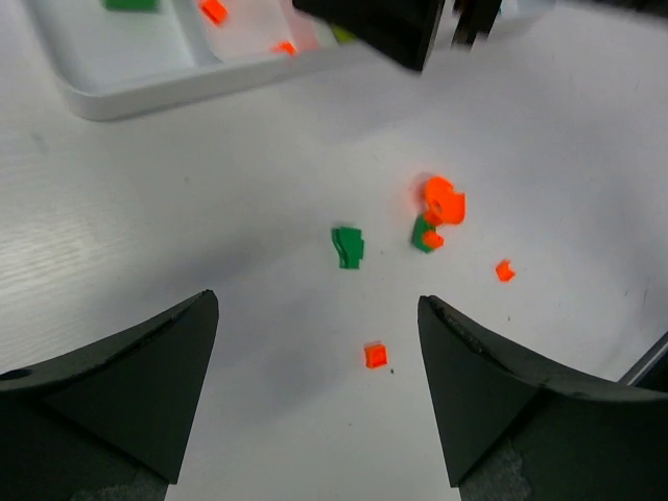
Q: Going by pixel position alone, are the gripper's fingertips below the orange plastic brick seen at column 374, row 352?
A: no
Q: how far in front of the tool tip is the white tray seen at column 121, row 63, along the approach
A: 17 cm
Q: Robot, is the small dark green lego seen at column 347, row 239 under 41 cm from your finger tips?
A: yes
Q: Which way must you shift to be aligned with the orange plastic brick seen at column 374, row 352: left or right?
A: right
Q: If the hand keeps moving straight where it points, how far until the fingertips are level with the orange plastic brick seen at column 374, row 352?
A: 7 cm
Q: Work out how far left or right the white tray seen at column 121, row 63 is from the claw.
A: 13 cm left
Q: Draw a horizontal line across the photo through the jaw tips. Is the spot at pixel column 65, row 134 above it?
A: yes
